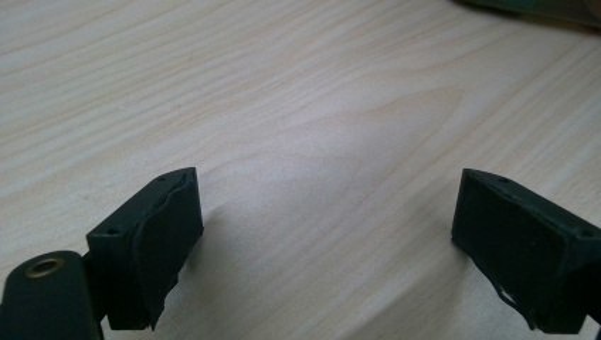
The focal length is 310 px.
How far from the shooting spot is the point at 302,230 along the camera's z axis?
4.00 inches

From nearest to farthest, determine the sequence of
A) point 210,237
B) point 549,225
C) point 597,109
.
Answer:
point 549,225
point 210,237
point 597,109

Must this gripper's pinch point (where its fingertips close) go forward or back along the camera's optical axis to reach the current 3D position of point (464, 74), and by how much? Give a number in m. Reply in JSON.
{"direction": "forward", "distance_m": 0.019}

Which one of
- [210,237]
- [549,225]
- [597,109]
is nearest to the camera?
[549,225]

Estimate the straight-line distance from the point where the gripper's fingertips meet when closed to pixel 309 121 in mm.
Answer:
29

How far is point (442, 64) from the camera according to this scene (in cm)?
13.6

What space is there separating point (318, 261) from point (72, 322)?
2.54 inches

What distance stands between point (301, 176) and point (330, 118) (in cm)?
2.8

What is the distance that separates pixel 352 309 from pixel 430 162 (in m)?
0.059

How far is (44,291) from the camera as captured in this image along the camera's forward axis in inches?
2.10

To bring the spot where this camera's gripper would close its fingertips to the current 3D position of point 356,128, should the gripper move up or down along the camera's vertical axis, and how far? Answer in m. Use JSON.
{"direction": "up", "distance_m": 0.024}

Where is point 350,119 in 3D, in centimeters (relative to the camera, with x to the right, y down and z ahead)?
(2.0, -2.0, 12.2)

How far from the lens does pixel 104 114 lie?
124 millimetres

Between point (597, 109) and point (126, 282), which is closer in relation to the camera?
point (126, 282)

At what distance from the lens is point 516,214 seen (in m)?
0.067

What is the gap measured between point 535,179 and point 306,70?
0.319 feet

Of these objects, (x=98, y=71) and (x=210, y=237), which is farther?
(x=98, y=71)

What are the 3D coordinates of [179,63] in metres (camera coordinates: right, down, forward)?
(-0.054, -0.048, 0.137)

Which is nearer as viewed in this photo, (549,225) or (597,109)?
(549,225)

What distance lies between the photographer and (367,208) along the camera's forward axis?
105mm

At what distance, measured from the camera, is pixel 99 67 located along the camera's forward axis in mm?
136

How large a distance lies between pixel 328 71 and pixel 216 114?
0.168 feet

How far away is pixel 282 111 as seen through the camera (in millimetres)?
124

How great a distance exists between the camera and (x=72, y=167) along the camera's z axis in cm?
11.3

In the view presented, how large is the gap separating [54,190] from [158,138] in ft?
0.129

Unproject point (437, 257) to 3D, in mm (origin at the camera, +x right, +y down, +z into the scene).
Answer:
(43, 28, 97)

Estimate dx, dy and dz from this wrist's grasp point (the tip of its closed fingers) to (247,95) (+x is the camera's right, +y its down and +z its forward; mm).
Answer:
(-32, -39, 15)
